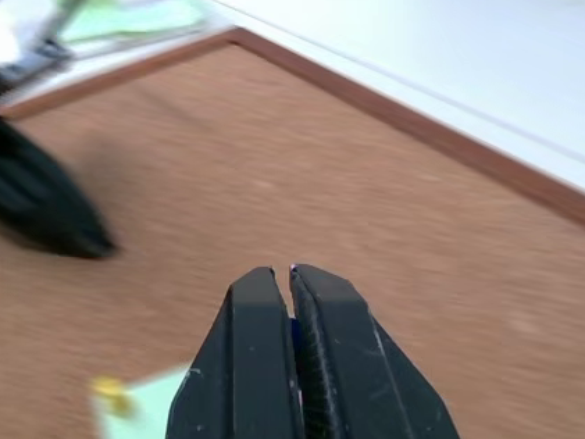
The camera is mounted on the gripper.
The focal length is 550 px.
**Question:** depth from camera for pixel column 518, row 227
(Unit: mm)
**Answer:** Approximately 232mm.

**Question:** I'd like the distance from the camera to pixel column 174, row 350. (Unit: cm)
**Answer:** Roughly 18.0cm.

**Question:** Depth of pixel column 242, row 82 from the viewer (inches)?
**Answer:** Roughly 12.9in from the viewpoint.

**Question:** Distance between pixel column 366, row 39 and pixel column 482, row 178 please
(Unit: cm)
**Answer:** 18.6cm or so.

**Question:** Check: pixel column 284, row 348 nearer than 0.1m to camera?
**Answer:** yes

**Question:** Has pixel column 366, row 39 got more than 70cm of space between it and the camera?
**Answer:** no

